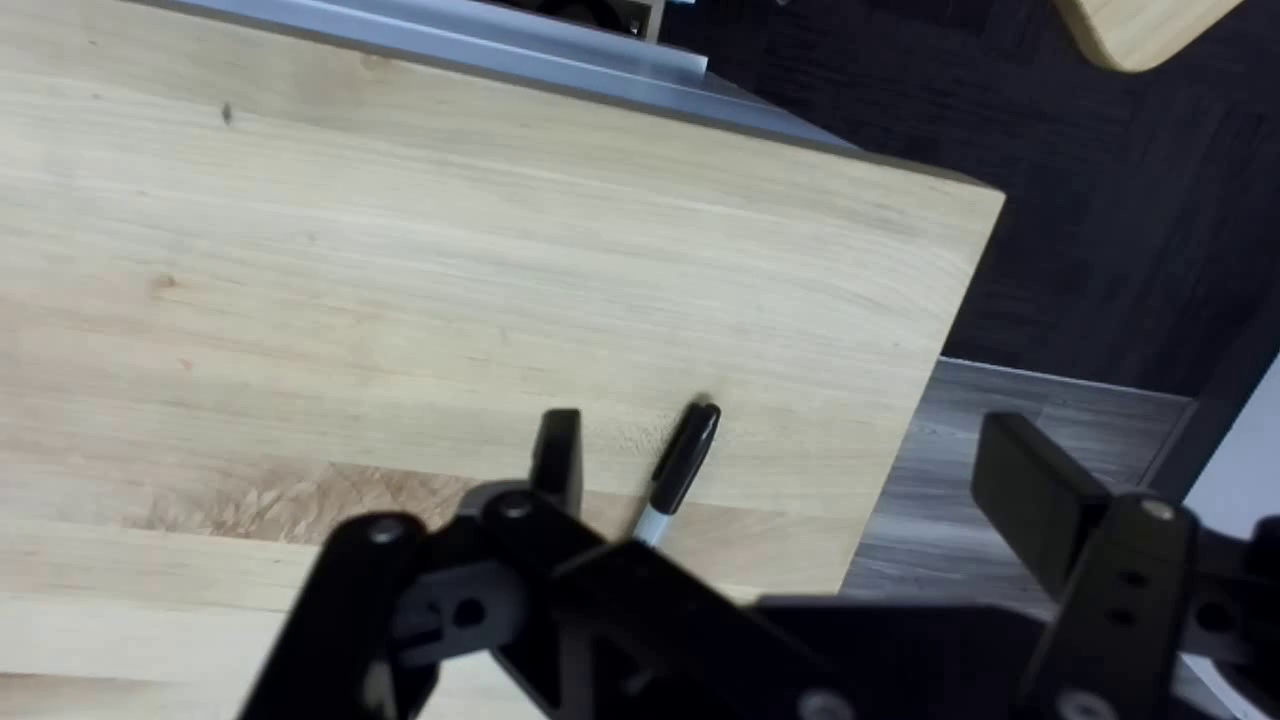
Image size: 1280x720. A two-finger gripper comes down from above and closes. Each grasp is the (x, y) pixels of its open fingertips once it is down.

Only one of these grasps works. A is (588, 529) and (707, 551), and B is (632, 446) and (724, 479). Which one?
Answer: B

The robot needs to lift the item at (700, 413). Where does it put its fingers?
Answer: [[639, 455], [717, 474]]

